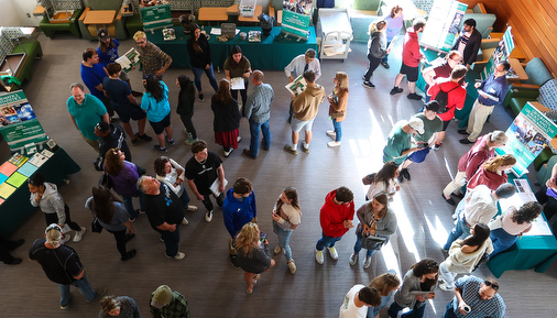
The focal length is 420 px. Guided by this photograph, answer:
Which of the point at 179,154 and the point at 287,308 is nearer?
the point at 287,308

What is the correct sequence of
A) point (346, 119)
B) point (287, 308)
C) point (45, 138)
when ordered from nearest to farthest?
point (287, 308) → point (45, 138) → point (346, 119)

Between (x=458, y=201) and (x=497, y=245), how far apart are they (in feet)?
4.09

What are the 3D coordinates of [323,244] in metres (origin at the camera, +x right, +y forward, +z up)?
(0.57, 5.36, -1.12)

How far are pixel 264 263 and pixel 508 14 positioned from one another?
822 centimetres

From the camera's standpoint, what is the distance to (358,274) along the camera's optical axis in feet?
17.9

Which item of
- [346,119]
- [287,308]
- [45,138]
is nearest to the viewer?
[287,308]

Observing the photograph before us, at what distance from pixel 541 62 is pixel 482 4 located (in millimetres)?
2386

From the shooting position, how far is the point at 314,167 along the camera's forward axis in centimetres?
687

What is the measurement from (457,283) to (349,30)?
5.83 meters

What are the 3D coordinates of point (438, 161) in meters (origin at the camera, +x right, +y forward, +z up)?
(2.67, 7.14, -0.06)

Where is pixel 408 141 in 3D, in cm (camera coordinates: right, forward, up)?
(176, 579, 22)

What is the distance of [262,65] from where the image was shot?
874 centimetres

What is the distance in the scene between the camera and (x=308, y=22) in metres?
8.19

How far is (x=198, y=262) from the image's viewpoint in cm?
550

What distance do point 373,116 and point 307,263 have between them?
3.48m

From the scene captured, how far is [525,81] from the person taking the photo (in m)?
8.05

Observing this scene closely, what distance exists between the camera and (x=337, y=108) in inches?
260

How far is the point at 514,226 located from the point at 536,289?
1.34 meters

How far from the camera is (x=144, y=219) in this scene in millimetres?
6005

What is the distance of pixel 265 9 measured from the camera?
9832 millimetres

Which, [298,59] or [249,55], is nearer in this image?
[298,59]

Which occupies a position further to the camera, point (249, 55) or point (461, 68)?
point (249, 55)
